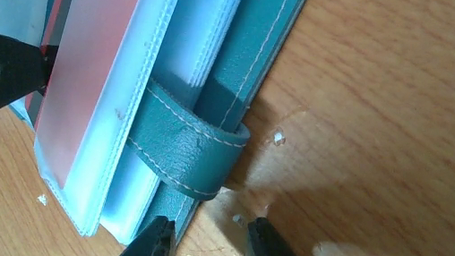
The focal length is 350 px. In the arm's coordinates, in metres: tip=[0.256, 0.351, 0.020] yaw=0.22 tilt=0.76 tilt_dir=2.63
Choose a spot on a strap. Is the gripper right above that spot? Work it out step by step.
Strap: at (190, 153)
Where the gripper would land: (231, 223)
Offset right in the image ≈ -0.001 m
Offset up in the image ≈ 0.022 m
Image right, in the arm's axes = (cos(yaw), sin(yaw)) = (cos(0.22), sin(0.22)) = (0.976, 0.218)
Image up, in the arm's axes = (-sin(yaw), cos(yaw)) = (-0.218, 0.976)
Move = offset right * image right + offset up * image up = -0.001 * (0.976, 0.218) + 0.022 * (-0.218, 0.976) = (-0.006, 0.021) m
Goal = tip + move = (0.256, 0.351) + (-0.006, 0.021) = (0.250, 0.372) m
Length of the move = sqrt((-0.006)^2 + 0.021^2) = 0.022 m
Lined up (within 0.02 m)? 0.022 >= 0.02, so no
